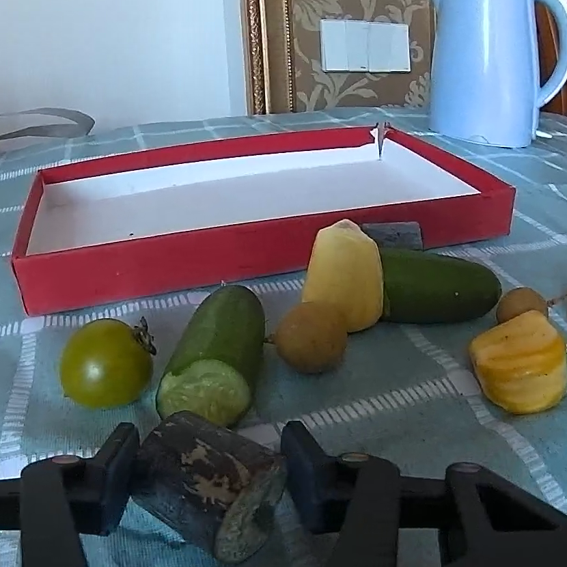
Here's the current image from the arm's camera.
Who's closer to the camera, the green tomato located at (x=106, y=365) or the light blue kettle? The green tomato
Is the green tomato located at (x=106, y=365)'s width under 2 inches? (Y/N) Y
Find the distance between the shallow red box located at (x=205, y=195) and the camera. ~15.5 inches
